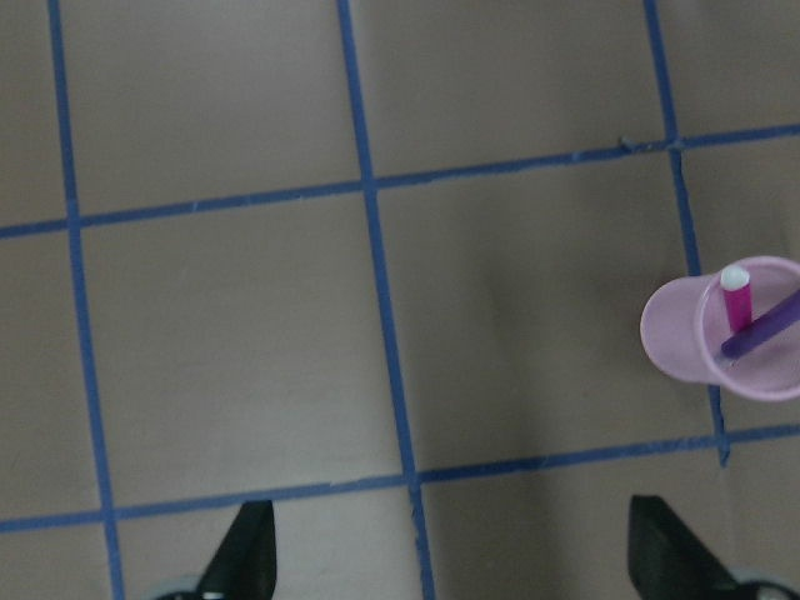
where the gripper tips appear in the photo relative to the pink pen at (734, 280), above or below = below
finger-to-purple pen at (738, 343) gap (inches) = 12.6
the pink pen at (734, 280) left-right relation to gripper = right
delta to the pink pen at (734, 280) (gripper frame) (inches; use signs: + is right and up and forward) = (7.7, 1.9, 8.3)
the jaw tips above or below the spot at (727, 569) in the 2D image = above
